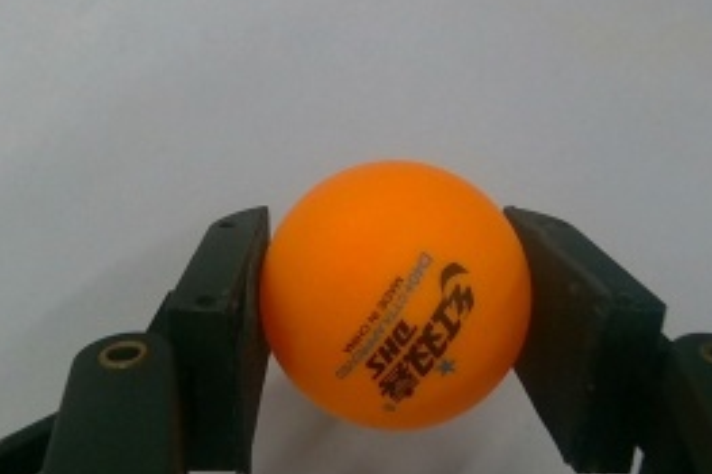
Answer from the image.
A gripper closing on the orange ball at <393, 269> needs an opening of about 0.041 m.
